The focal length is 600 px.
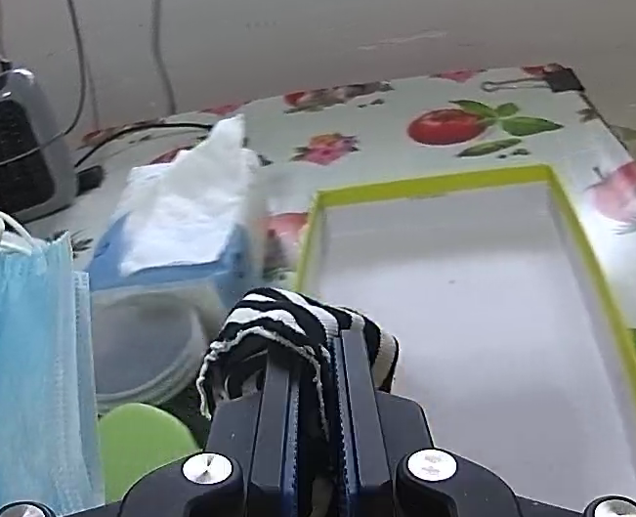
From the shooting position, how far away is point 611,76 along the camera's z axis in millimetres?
634

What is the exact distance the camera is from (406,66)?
0.68 metres

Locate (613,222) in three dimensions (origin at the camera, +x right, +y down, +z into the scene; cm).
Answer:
(18.3, -1.9, 34.2)

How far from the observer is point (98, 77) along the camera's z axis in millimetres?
758

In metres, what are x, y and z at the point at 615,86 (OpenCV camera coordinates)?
(0.361, -0.199, 0.639)

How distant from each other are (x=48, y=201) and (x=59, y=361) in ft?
1.25

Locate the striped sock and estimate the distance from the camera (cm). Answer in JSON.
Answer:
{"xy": [294, 324], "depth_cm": 12.1}

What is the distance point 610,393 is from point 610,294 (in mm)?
45

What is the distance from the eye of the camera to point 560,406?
0.25m

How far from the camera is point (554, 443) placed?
23.6 centimetres

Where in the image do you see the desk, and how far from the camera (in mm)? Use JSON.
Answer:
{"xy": [509, 119], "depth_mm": 479}

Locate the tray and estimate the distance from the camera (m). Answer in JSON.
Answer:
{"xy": [460, 285], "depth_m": 0.328}

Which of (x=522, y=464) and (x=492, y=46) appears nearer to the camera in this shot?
(x=522, y=464)

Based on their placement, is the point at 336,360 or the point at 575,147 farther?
the point at 575,147

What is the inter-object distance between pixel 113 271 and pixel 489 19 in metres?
0.53

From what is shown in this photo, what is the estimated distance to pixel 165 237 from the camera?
1.012 feet

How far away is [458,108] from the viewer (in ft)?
1.68

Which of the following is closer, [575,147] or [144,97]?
[575,147]

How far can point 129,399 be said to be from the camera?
23.3 centimetres

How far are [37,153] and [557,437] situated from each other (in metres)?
0.44
